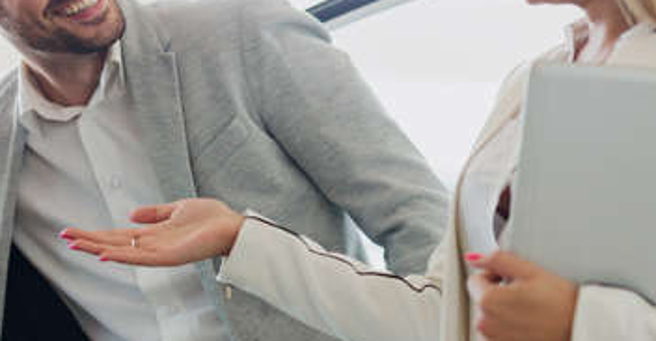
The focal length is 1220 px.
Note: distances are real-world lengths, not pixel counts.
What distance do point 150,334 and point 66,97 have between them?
32 cm

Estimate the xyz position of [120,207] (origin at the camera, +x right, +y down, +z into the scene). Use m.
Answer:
(-0.24, 0.04, 1.40)

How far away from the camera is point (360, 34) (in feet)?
38.9

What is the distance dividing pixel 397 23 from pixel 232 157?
1094cm

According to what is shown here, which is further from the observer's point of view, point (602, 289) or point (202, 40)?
point (202, 40)

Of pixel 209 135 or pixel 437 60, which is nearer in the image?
pixel 209 135

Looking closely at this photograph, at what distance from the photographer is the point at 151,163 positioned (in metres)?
1.37

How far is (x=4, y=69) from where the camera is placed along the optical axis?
9.81 feet

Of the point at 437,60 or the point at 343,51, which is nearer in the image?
the point at 343,51

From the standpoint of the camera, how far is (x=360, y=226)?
4.75ft

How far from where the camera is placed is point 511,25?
509 inches

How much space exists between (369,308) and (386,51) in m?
11.3

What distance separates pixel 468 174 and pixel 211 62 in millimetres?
450

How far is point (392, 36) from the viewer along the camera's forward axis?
12.1 metres

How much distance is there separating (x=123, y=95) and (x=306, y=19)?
0.78 ft

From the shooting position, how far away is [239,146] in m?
1.37

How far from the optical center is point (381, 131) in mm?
1423

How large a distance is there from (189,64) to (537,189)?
0.63 meters

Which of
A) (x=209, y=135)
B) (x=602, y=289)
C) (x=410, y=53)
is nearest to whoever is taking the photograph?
(x=602, y=289)

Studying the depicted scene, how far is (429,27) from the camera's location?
12.2m

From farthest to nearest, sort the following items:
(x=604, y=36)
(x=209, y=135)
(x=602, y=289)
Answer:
(x=209, y=135)
(x=604, y=36)
(x=602, y=289)

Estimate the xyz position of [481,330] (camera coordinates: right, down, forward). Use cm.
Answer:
(11, 11, 89)

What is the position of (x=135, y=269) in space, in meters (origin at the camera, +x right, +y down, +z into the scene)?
(-0.22, 0.11, 1.37)
